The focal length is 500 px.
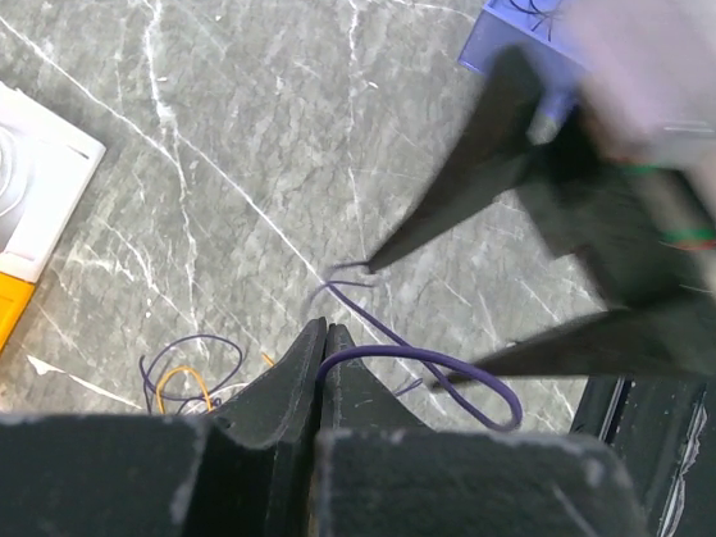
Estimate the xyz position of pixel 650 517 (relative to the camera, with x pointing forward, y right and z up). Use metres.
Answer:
(0.416, 0.244, -0.208)

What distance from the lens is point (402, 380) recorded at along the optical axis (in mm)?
417

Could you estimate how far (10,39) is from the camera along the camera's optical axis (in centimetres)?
43.1

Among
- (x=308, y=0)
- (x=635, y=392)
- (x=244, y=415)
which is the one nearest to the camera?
(x=244, y=415)

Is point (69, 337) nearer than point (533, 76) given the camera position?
No

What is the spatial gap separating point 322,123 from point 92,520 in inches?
17.37

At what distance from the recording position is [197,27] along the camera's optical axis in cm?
45.0

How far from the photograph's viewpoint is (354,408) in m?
0.083

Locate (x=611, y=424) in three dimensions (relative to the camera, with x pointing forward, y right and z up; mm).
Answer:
(430, 218, -134)

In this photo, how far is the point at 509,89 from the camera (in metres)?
0.150

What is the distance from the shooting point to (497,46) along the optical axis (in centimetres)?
42.7

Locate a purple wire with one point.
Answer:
(454, 377)

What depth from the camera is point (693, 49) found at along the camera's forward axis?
8.7 cm

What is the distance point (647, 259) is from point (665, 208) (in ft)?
0.051

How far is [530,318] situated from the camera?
437 millimetres

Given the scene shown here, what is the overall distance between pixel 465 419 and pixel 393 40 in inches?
13.62

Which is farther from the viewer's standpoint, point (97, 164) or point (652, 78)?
point (97, 164)

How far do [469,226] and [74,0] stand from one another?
1.332ft
